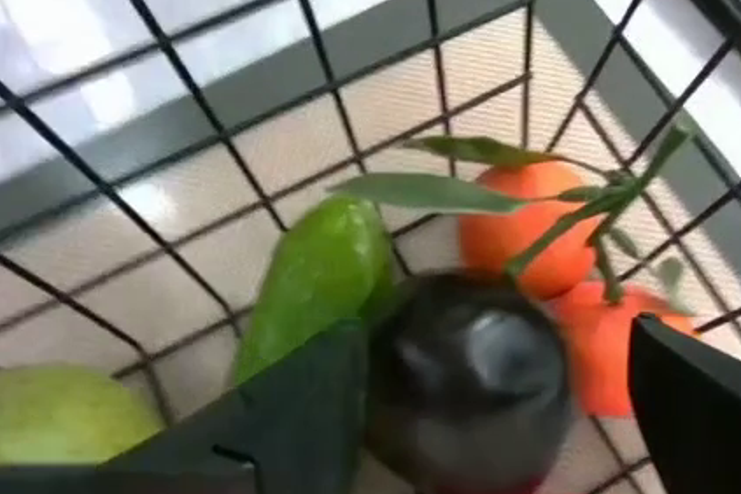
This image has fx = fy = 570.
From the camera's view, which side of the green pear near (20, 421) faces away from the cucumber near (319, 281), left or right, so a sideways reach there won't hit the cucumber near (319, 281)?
left

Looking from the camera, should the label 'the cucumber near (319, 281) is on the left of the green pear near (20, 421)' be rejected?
yes

